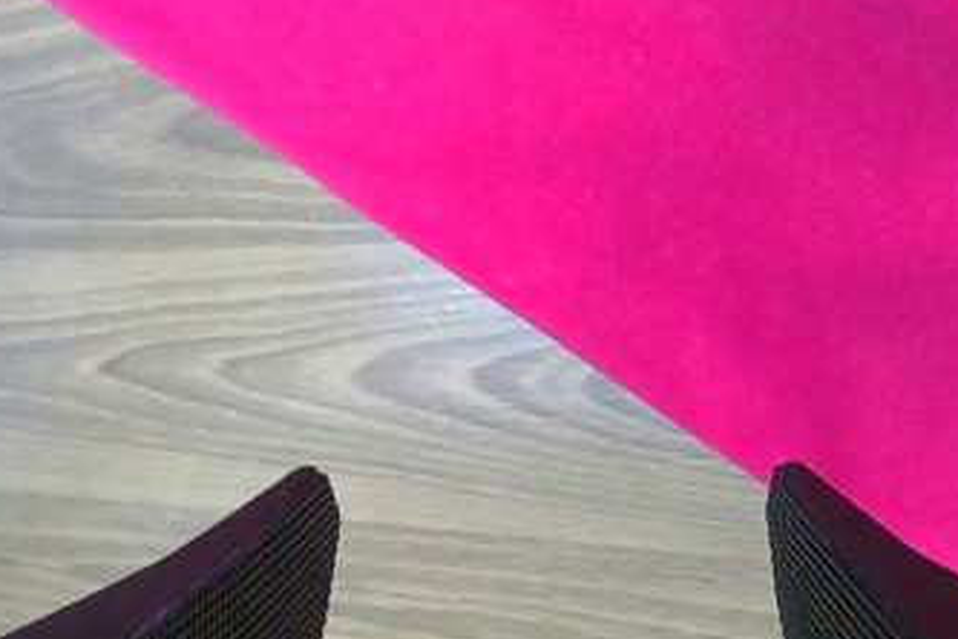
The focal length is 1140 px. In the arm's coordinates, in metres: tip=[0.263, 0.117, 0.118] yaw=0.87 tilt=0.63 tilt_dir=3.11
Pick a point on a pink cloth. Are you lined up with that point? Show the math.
Pink cloth: at (947, 56)
Spot straight below the gripper: (763, 265)
Gap right in the picture ≈ 0.032 m
Gap up in the picture ≈ 0.044 m
Picture right, in the arm's axes = (cos(yaw), sin(yaw)) = (cos(0.87), sin(0.87)) = (0.645, 0.764)
Picture up, in the arm's axes = (-sin(yaw), cos(yaw)) = (-0.764, 0.645)
Move = gap right · picture right + gap up · picture up = 0.032 · (0.645, 0.764) + 0.044 · (-0.764, 0.645) = (-0.013, 0.053) m
Target = tip + move = (0.263, 0.117) + (-0.013, 0.053) = (0.250, 0.170) m
Length of the move = √((-0.013)² + 0.053²) = 0.055 m
Lined up (within 0.02 m)? 0.055 ≥ 0.02, so no
